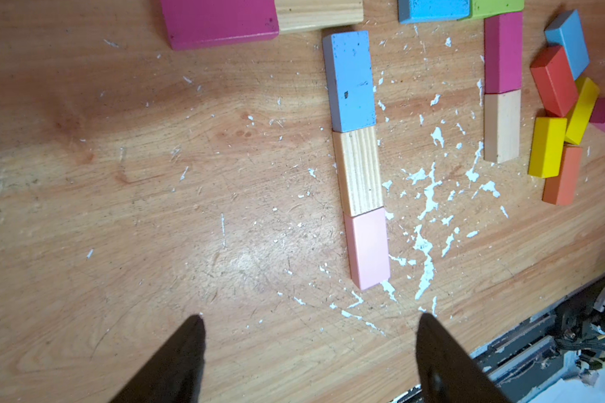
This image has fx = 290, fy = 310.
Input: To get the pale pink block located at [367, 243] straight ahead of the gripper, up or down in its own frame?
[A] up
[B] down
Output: B
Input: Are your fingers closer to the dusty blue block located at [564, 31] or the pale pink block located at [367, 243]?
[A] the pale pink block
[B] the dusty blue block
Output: A
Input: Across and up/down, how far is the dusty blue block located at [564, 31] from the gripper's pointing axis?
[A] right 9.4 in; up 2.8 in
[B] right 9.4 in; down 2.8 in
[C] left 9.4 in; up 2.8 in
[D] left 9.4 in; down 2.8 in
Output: A
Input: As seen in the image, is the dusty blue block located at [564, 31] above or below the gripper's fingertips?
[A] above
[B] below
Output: A
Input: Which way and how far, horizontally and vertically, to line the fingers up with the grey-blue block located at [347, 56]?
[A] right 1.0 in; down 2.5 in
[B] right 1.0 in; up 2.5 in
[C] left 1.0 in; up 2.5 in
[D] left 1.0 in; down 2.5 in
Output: B
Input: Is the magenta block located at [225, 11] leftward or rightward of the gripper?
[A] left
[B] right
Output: A
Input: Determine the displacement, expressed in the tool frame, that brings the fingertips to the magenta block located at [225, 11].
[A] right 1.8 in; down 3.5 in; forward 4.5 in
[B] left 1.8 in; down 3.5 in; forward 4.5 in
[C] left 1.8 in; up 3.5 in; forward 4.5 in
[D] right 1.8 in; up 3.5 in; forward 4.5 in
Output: C
